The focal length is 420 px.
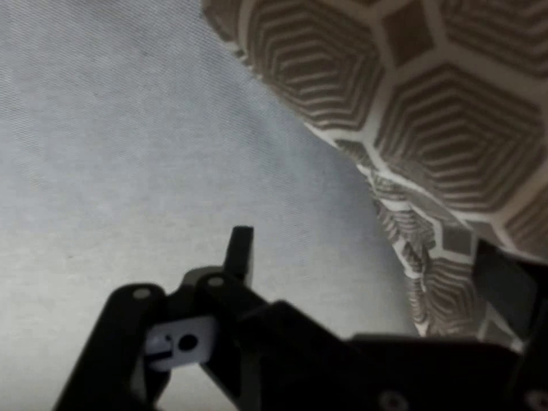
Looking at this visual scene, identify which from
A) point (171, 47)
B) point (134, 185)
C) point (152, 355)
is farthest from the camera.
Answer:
point (134, 185)

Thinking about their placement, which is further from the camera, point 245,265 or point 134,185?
point 134,185

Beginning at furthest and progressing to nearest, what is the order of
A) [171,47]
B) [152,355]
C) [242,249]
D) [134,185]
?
[134,185] > [171,47] > [242,249] > [152,355]

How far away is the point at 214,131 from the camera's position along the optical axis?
0.229m

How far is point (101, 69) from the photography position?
21.6cm

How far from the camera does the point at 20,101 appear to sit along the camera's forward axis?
22.8cm

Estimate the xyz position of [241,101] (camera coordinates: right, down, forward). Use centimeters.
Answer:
(-1.7, -5.5, 21.9)

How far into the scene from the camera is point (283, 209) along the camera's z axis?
0.251m

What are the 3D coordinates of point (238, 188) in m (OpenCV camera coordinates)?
(-0.021, -0.010, 0.246)

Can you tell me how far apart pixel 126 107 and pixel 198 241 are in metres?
0.091

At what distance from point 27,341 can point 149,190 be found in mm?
186

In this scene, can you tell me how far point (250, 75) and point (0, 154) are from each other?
0.155 m

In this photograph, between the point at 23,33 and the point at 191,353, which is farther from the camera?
the point at 23,33

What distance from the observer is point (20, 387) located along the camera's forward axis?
0.372 m

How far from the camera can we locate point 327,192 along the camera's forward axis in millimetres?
243

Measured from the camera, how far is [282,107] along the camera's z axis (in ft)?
0.719

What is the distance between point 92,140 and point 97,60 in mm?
45

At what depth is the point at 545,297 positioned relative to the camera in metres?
0.117

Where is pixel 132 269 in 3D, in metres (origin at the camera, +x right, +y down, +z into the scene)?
(-0.095, 0.043, 0.282)

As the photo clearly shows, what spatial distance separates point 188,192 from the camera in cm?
25.0

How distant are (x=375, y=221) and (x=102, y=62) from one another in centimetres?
17.3

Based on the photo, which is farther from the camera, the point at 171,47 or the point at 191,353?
the point at 171,47

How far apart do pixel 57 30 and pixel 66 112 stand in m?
0.042
